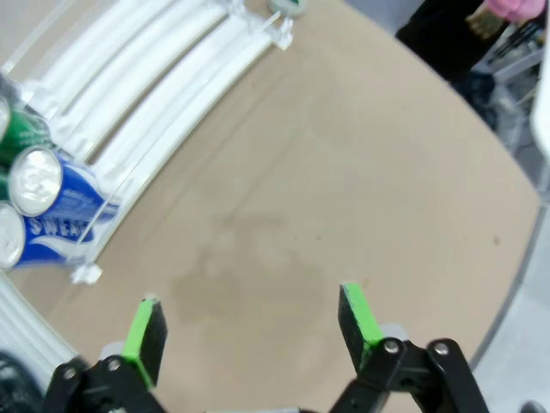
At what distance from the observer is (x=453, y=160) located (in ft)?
1.23

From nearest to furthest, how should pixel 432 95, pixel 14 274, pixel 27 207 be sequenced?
1. pixel 27 207
2. pixel 14 274
3. pixel 432 95

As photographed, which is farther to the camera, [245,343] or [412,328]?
[412,328]

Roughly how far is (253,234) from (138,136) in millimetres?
168

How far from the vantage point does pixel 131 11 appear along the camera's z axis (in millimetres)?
319

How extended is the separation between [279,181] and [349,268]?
0.410 feet

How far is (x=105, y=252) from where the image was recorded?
30.7 cm

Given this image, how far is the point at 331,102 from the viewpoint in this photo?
0.35 m

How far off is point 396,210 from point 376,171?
2.07 inches

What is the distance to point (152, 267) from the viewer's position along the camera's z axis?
0.31 metres

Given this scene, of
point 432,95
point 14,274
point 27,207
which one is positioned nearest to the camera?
point 27,207

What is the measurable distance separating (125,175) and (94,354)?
0.21 metres

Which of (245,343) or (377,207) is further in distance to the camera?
(377,207)

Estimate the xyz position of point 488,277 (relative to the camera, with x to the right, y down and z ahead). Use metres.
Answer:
(0.311, 0.092, 0.373)

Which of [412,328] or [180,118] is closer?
[180,118]

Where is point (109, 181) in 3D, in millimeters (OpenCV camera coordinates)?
(-182, -36, 305)

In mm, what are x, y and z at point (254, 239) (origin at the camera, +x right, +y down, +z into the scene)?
(-23, 27, 331)

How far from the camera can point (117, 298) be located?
30.5 centimetres

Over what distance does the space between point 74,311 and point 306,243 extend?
0.929 feet

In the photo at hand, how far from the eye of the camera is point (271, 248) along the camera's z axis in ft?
1.09

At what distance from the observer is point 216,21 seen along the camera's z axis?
1.100 ft

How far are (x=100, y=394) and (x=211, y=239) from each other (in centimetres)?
25.0

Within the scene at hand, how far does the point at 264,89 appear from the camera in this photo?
0.34 meters
